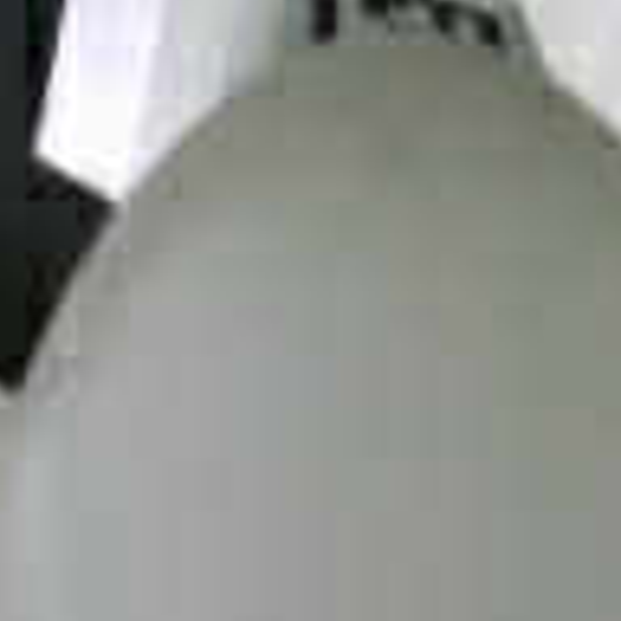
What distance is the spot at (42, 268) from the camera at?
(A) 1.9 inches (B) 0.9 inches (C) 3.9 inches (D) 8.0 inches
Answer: (D)
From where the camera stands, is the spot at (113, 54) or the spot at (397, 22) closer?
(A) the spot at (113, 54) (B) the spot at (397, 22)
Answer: (B)
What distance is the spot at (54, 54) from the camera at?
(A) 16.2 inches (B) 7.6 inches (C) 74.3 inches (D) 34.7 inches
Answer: (B)
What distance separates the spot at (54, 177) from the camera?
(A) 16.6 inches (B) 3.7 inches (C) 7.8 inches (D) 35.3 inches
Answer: (C)
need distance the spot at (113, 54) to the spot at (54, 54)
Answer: 0.8 inches
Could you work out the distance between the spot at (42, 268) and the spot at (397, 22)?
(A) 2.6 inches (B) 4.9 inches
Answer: (B)
